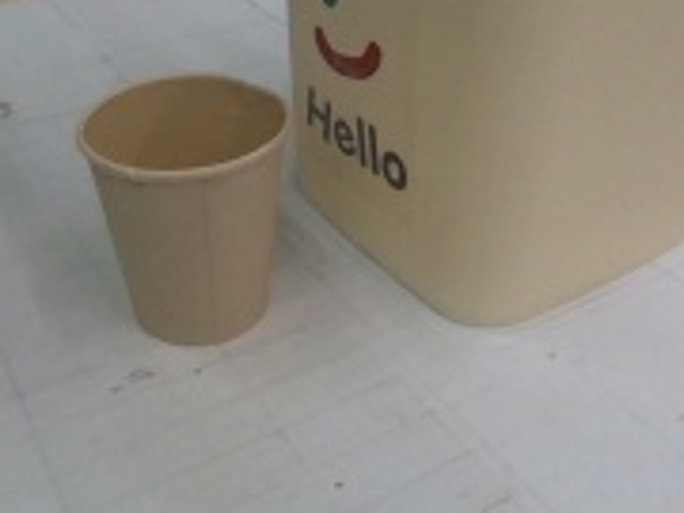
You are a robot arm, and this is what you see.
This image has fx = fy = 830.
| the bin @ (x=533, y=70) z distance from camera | 10.1in |
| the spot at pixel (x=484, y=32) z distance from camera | 10.0in |
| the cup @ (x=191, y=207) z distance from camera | 10.4in |
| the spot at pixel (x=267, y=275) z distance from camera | 12.3in |
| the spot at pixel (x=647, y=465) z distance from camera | 10.8in |
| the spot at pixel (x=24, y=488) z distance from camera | 10.0in |
